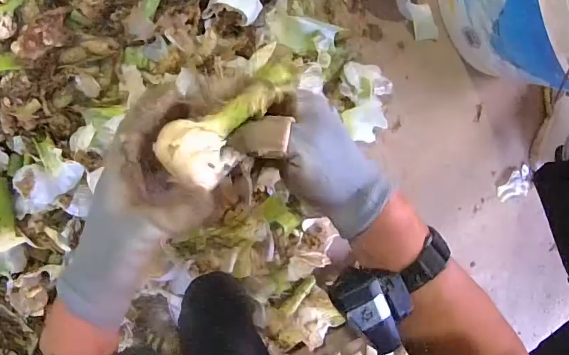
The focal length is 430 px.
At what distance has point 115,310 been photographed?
26.5 cm

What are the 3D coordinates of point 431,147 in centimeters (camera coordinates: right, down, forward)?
(20.1, -4.0, 55.3)

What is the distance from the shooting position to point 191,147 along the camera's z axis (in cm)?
26.1

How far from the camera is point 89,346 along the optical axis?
260mm

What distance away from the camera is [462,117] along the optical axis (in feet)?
1.82

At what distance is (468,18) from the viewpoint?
0.46 m

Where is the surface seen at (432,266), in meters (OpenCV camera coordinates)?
(0.109, 0.065, 0.293)

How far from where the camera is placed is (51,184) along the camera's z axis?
1.267 ft

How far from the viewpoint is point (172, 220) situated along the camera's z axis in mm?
243

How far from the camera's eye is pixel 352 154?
0.28m

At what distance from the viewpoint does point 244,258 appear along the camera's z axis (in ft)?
1.42
